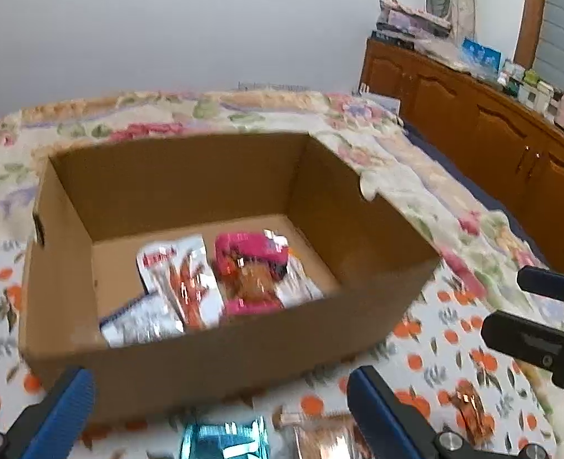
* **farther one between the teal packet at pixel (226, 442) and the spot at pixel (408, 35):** the spot at pixel (408, 35)
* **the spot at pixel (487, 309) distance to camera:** 0.410 metres
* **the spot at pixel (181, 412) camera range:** 0.238 metres
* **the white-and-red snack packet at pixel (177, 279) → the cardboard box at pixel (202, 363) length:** 0.149 metres
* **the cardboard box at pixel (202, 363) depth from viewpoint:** 0.193 metres
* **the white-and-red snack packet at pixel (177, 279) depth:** 0.326 metres
